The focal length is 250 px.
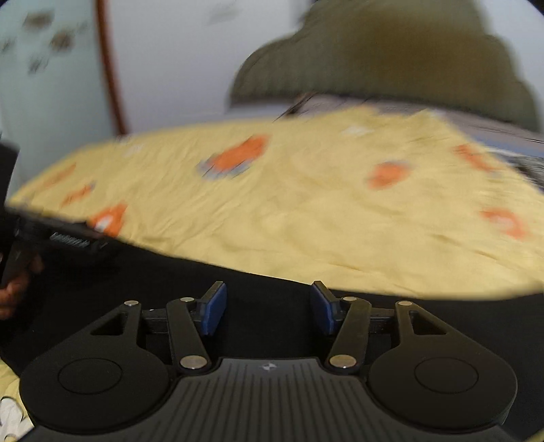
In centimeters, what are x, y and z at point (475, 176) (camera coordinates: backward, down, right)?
(-33.0, -8.8, 35.9)

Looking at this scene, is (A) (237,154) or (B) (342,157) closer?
(B) (342,157)

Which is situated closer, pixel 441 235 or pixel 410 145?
pixel 441 235

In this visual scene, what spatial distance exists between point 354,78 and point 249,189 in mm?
1055

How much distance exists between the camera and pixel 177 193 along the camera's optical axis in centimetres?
35.4

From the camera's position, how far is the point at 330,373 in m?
0.052

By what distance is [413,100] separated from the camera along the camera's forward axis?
40.30 inches

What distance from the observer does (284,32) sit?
3.207 feet

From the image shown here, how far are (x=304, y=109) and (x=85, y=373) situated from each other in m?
1.099

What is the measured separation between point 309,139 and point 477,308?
1.435 ft

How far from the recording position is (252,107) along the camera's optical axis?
1.236 meters

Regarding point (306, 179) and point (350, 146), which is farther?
point (350, 146)

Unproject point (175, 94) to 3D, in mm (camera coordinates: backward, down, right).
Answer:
(-1231, -752, -534)

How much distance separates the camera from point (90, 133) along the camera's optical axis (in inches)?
43.51

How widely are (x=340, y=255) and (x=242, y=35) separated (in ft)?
4.194

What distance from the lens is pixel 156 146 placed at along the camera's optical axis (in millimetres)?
609

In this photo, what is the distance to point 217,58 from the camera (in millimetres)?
1092

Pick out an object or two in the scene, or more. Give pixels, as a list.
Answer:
- pants (265,292)
